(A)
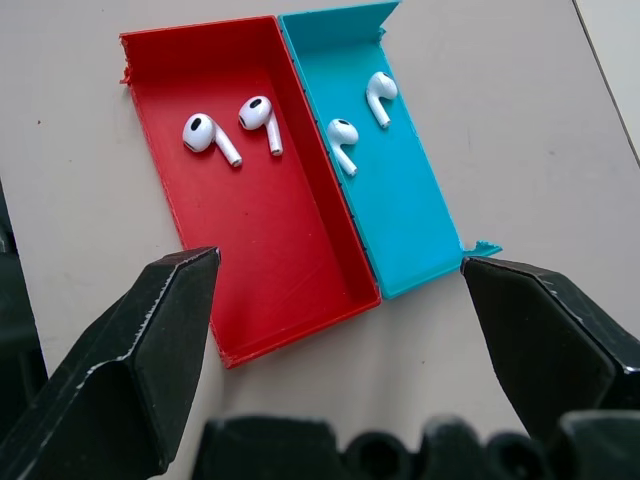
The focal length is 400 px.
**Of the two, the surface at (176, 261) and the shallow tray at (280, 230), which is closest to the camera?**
the surface at (176, 261)

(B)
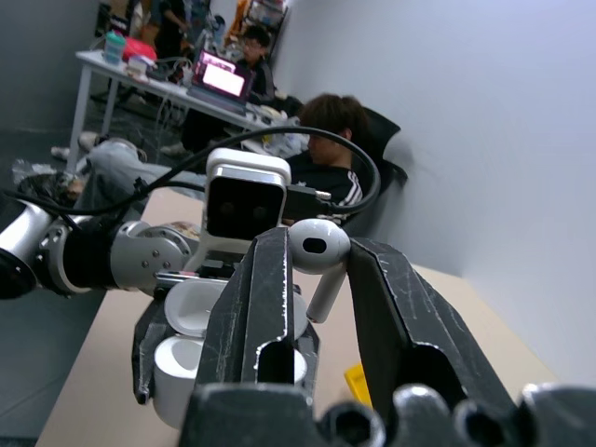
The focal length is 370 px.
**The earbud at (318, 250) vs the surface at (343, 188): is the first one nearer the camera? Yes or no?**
yes

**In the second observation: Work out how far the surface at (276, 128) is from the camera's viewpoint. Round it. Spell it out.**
eleven inches

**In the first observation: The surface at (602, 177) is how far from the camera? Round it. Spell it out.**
eleven inches

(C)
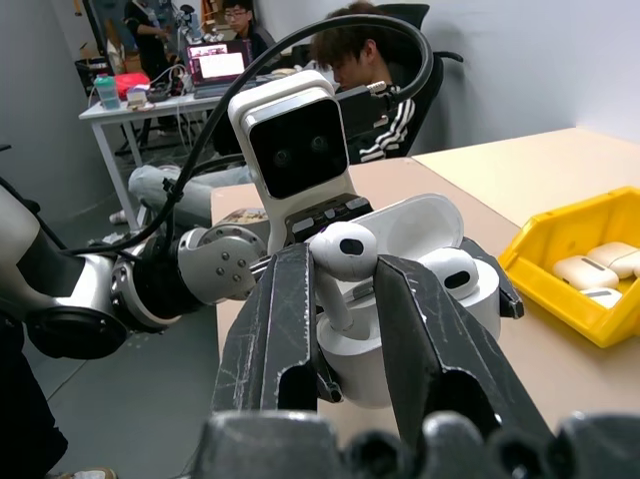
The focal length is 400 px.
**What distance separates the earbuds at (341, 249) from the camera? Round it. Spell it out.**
four inches

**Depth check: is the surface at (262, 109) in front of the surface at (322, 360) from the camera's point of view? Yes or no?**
no

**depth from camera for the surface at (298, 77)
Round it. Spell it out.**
seven inches

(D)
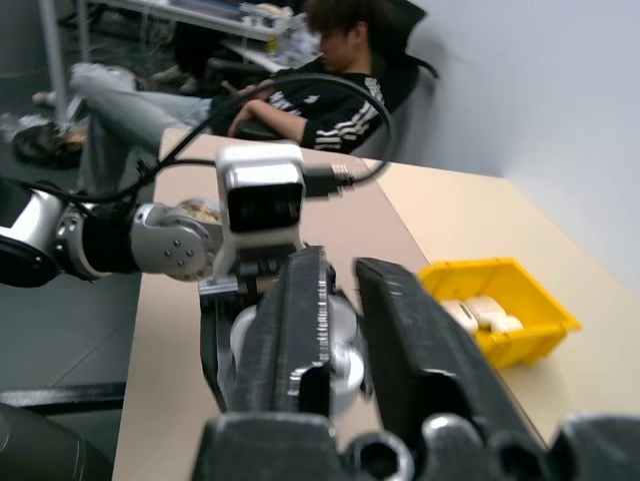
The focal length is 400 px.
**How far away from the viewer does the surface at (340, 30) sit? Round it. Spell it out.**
forty-three inches

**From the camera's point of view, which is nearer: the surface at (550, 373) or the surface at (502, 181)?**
the surface at (550, 373)

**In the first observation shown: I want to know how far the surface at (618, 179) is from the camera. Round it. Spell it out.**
eleven inches

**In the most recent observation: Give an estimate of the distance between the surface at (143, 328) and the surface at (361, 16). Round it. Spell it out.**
forty inches

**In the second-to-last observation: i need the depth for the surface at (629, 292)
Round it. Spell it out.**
eleven inches

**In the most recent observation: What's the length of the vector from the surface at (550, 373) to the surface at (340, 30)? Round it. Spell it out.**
thirty-nine inches

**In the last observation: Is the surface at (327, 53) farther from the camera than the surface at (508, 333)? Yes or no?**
yes

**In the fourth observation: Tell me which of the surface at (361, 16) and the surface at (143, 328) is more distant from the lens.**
the surface at (361, 16)

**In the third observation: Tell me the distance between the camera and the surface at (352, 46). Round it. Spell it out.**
forty-three inches

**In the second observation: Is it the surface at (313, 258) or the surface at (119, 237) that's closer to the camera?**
the surface at (313, 258)

